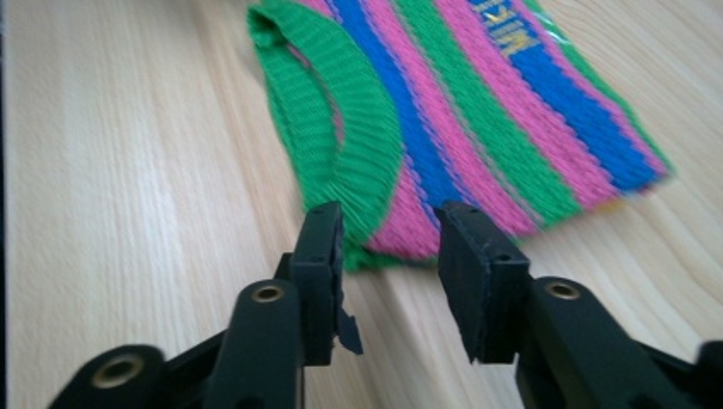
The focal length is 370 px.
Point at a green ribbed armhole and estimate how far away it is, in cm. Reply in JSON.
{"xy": [347, 171], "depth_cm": 13.7}
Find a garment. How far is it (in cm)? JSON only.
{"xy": [442, 104], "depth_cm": 16.2}
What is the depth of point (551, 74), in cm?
16.7
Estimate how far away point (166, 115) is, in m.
0.164
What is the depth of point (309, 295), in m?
0.070
